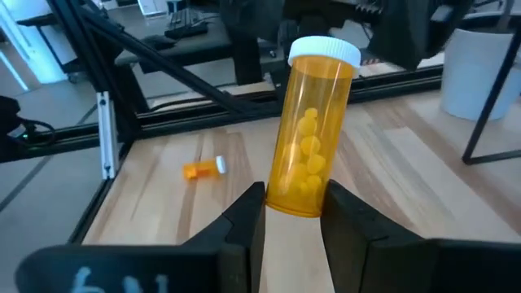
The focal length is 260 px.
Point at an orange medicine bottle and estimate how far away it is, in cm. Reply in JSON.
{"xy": [324, 57], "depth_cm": 9.5}
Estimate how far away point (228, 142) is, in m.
0.48
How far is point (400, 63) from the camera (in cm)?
16.2
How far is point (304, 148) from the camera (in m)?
0.10
